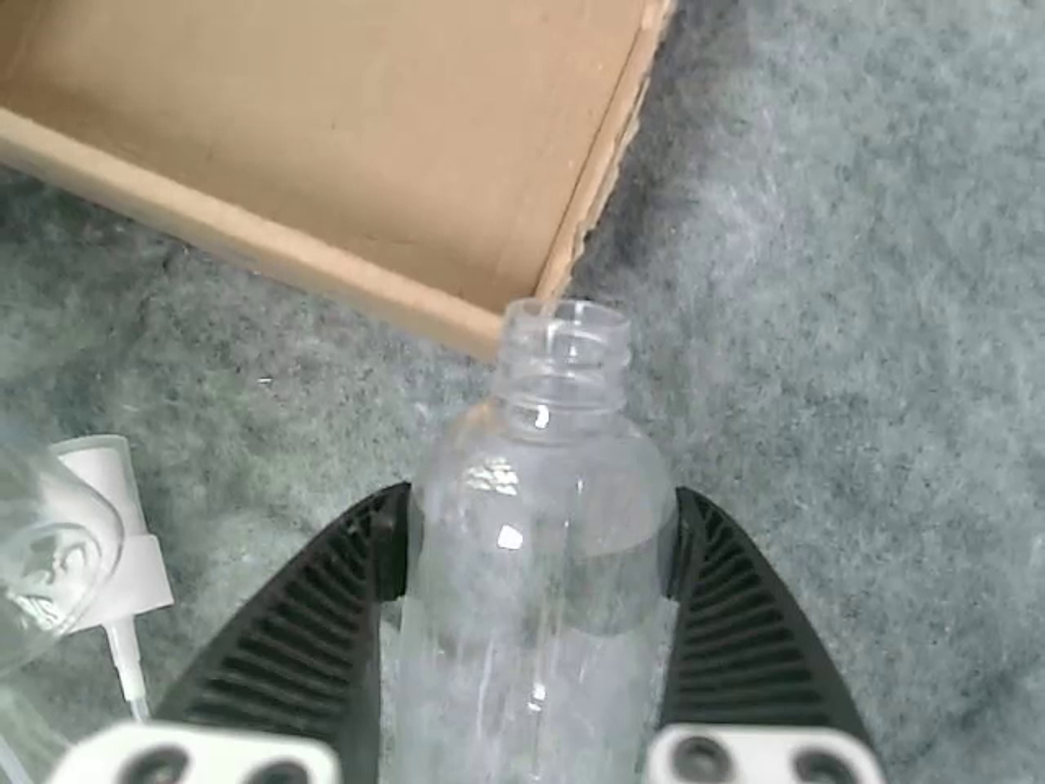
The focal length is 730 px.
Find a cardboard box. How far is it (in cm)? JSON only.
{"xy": [327, 133], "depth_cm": 18.4}
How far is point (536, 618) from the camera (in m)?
0.117
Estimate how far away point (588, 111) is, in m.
0.188
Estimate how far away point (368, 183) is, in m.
0.183
